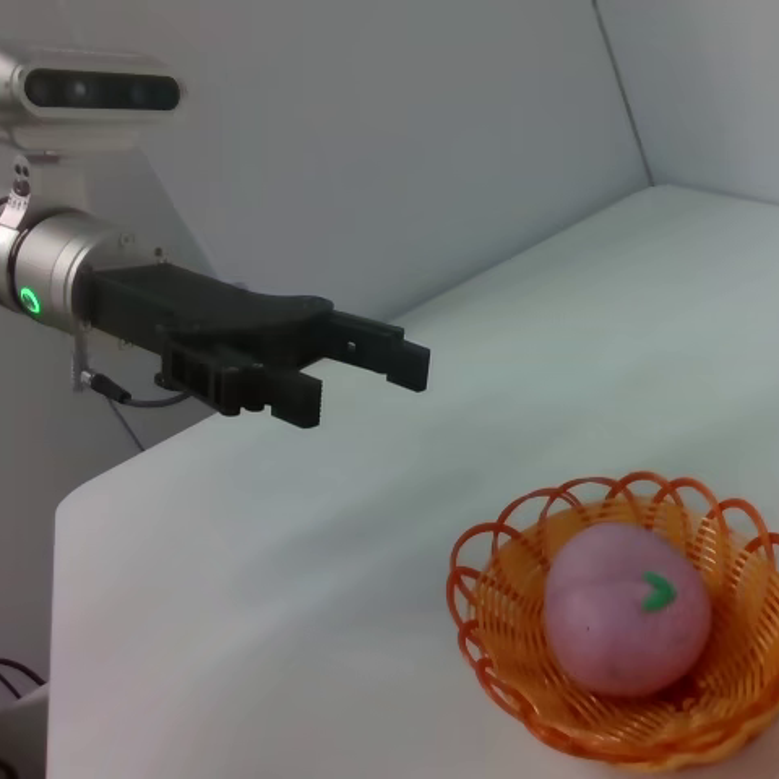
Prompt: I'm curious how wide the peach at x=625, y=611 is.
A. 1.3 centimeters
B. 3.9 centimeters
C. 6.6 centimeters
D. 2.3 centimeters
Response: C.

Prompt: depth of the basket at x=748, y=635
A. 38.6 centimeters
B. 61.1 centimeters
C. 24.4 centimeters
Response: A.

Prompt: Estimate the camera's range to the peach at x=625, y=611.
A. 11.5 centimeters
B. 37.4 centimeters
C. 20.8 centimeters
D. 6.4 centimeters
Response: B.

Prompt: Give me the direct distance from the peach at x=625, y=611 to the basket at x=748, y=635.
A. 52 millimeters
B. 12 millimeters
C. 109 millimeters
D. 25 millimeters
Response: A.

